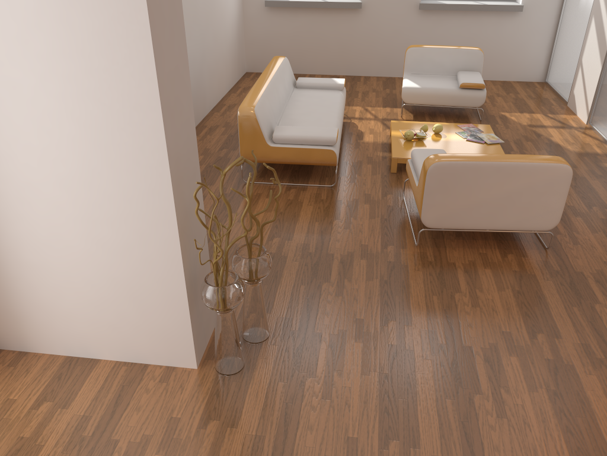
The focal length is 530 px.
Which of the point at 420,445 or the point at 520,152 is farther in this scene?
the point at 520,152

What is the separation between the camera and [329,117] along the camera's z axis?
16.1 feet

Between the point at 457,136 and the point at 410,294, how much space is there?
7.98ft

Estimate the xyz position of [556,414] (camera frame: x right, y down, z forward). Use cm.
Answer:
(115, 85, 240)

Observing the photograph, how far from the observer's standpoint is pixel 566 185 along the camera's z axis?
331 cm

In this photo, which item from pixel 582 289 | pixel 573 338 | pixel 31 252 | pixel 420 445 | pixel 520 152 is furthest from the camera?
pixel 520 152

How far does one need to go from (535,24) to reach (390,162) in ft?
12.4

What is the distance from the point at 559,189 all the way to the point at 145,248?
255 centimetres

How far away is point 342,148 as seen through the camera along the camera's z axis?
5.21 metres

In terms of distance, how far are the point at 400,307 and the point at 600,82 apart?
4113mm

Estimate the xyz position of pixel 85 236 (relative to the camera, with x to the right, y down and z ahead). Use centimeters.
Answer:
(-96, 4, 232)

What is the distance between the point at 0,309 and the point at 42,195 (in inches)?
30.4

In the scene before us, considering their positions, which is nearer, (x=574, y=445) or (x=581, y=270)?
(x=574, y=445)

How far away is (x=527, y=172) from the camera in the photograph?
10.8 ft

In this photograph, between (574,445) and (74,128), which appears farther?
(574,445)

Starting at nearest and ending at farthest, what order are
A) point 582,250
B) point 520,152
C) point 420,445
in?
point 420,445, point 582,250, point 520,152

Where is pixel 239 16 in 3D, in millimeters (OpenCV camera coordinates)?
(-887, -2916, 7253)

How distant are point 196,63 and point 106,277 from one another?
3.80 meters

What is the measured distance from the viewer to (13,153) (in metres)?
2.15

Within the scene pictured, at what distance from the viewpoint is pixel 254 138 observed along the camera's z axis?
4299 mm

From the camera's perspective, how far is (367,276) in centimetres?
333

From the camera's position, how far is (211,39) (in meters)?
6.12

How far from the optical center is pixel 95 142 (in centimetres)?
208
